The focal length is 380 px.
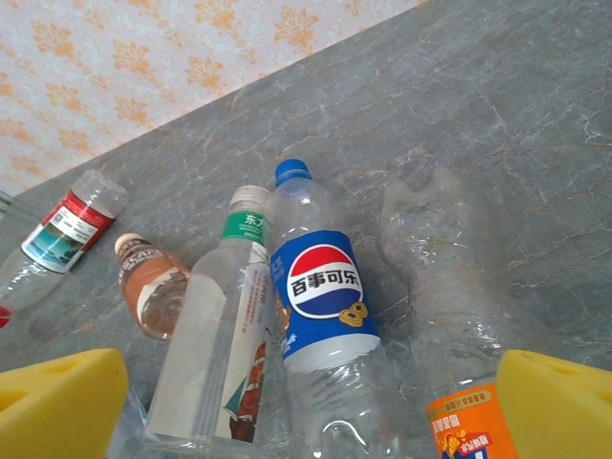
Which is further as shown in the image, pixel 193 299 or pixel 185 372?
pixel 193 299

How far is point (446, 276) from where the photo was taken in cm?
22.4

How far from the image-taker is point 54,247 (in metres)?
0.448

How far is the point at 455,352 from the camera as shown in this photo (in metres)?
0.187

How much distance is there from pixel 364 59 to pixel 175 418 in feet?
1.253

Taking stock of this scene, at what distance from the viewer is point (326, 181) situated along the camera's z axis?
0.348 metres

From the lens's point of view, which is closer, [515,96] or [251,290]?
[251,290]

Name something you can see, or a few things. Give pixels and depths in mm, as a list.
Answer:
- blue-labelled bottle (320, 297): 227 mm

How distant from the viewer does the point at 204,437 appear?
212 millimetres

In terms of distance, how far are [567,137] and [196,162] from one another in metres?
0.388

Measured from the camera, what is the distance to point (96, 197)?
460 mm

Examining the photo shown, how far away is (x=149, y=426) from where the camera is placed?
0.756ft

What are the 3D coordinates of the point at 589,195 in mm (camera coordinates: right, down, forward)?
(177, -20, 234)

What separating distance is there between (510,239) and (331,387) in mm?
150

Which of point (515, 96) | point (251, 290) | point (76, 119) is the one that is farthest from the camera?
point (76, 119)

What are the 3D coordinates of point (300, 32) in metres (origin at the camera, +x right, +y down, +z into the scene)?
(-0.011, -0.236, 0.452)

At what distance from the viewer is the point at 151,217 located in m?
0.458

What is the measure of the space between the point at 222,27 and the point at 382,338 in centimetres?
40.5
